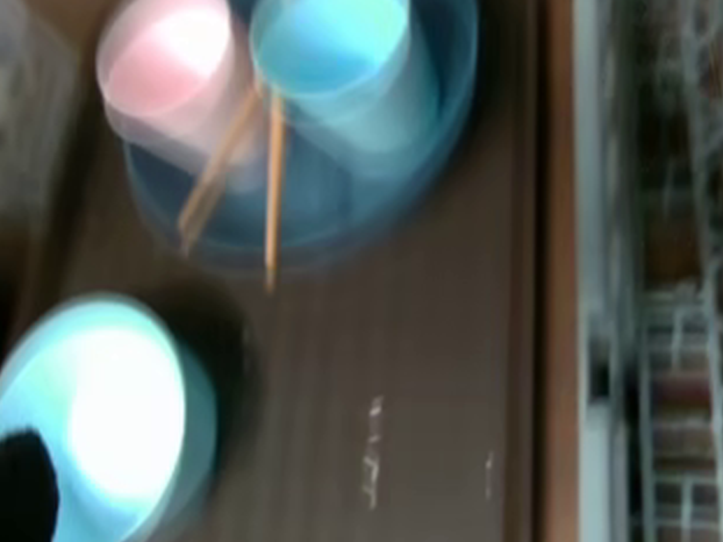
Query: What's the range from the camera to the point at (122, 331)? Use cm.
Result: 39.2 cm
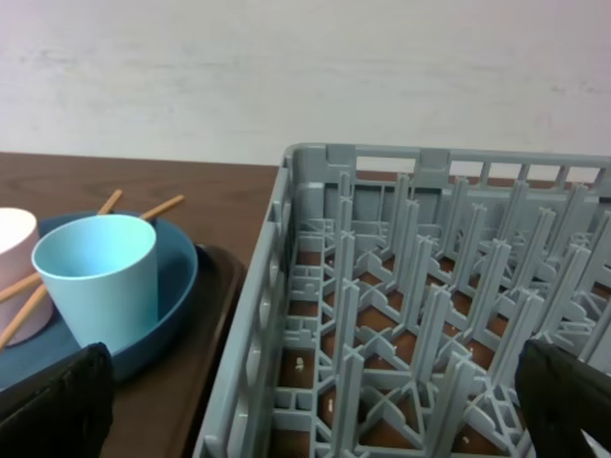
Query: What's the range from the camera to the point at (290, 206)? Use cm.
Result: 37.9 cm
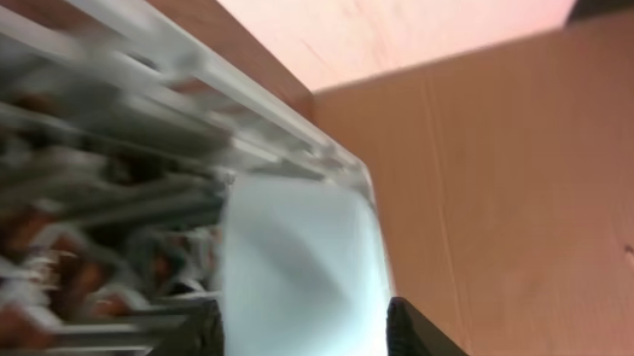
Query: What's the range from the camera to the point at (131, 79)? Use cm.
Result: 15.8 cm
